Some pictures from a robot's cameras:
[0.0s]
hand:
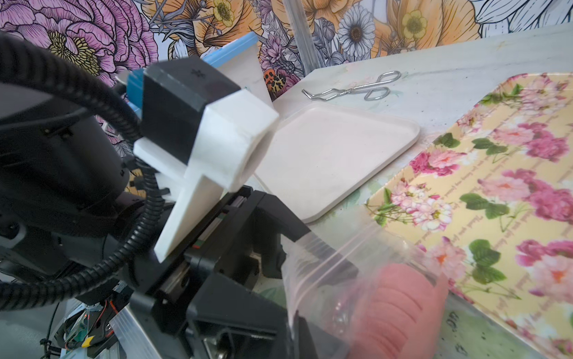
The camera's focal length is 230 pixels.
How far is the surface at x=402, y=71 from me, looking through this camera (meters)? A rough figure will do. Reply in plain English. The camera sees the surface at x=402, y=71 at a depth of 0.51 meters.
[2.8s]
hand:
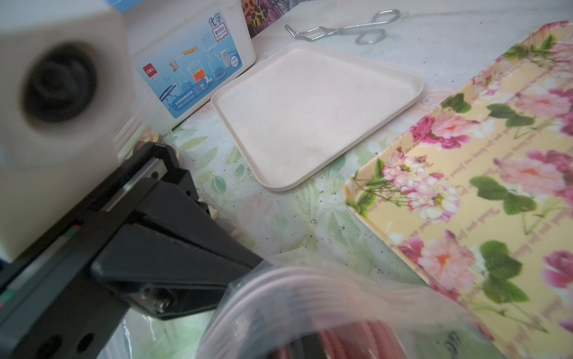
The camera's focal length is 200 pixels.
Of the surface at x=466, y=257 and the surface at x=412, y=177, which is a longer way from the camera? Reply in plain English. Ranking the surface at x=466, y=257 and the surface at x=412, y=177 by depth, the farther comes out as the surface at x=412, y=177.
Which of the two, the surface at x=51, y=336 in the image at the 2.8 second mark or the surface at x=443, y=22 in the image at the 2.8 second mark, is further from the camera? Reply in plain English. Looking at the surface at x=51, y=336 in the image at the 2.8 second mark and the surface at x=443, y=22 in the image at the 2.8 second mark, the one further back is the surface at x=443, y=22 in the image at the 2.8 second mark.
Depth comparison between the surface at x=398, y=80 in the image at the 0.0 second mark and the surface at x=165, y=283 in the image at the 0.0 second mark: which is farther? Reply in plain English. Of the surface at x=398, y=80 in the image at the 0.0 second mark and the surface at x=165, y=283 in the image at the 0.0 second mark, the more distant from the viewpoint is the surface at x=398, y=80 in the image at the 0.0 second mark.
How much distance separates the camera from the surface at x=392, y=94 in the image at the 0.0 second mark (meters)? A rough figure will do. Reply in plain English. Looking through the camera, the surface at x=392, y=94 in the image at the 0.0 second mark is about 0.45 meters away.
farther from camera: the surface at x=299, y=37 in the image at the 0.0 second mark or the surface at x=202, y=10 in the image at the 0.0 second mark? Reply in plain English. Between the surface at x=299, y=37 in the image at the 0.0 second mark and the surface at x=202, y=10 in the image at the 0.0 second mark, the one lying at greater depth is the surface at x=299, y=37 in the image at the 0.0 second mark.
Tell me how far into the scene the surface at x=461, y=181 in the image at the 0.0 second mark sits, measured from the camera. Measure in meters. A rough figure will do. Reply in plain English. Seen from the camera, the surface at x=461, y=181 in the image at the 0.0 second mark lies at a depth of 0.23 meters.
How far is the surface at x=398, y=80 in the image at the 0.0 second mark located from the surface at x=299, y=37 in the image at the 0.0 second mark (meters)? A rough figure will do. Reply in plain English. As the crow flies, the surface at x=398, y=80 in the image at the 0.0 second mark to the surface at x=299, y=37 in the image at the 0.0 second mark is 0.47 meters.
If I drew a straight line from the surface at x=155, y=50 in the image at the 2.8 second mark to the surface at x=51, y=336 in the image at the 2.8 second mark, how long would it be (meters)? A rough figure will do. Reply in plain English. The straight-line distance between the surface at x=155, y=50 in the image at the 2.8 second mark and the surface at x=51, y=336 in the image at the 2.8 second mark is 0.39 meters.
